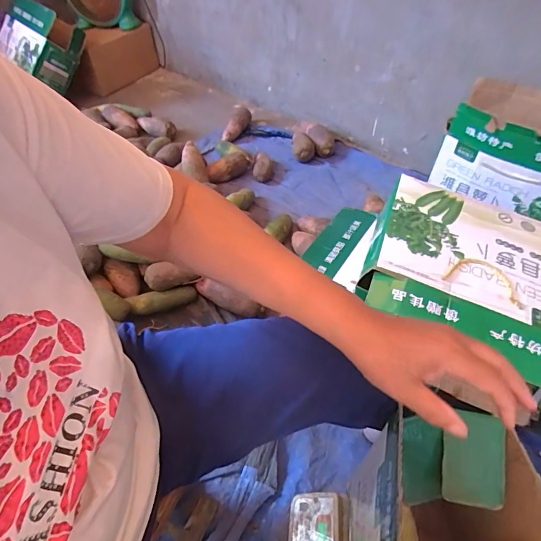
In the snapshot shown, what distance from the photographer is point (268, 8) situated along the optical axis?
133.2 cm

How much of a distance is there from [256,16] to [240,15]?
7.7cm

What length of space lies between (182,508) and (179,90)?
5.158 feet

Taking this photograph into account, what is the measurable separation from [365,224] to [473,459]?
612mm

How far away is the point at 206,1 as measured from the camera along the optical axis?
4.796 feet

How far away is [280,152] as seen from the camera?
1418mm

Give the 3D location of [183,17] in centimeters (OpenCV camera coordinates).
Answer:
(-34.2, -99.7, 156.3)

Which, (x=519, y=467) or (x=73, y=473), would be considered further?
(x=519, y=467)

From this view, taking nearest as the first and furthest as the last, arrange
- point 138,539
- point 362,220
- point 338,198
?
point 138,539 < point 362,220 < point 338,198

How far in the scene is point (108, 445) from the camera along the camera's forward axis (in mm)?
323

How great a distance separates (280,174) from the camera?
4.324 ft

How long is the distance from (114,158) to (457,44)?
114.4 centimetres

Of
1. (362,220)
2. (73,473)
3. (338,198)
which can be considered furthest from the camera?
(338,198)

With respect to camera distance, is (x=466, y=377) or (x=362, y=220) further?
(x=362, y=220)

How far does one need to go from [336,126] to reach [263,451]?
1.147 metres

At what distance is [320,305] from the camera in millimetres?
330

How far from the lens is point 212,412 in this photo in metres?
0.417

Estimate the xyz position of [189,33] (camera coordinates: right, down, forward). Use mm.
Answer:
(-323, -950, 1592)

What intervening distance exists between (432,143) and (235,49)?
2.719 feet

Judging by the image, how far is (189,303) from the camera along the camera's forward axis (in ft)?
3.226

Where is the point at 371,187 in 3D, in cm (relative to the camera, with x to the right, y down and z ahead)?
(31.3, -25.6, 123.0)

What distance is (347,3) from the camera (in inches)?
45.99

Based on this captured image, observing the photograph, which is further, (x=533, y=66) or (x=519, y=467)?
(x=533, y=66)
